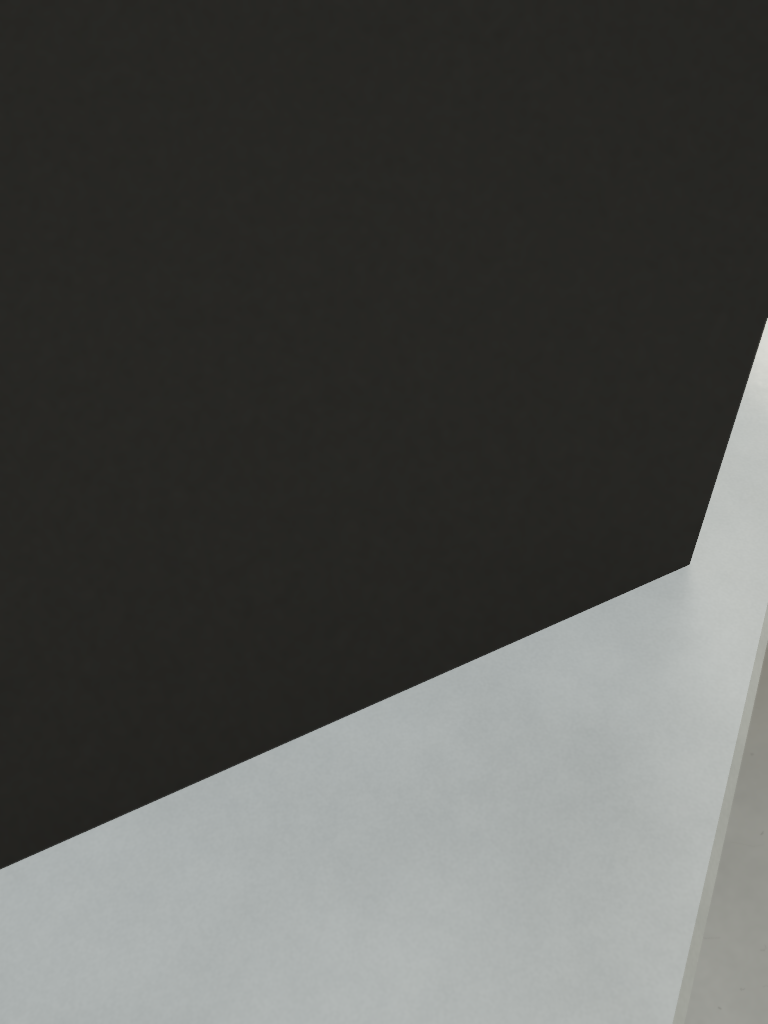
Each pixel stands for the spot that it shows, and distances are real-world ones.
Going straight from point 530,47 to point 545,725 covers 0.13 m.
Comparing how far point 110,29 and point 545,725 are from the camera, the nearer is point 110,29.
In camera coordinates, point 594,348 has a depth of 0.16 m.
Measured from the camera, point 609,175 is 0.14 m away.
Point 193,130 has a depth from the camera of 0.10 m.
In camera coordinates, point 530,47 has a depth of 0.12 m.
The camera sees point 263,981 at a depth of 0.16 m.
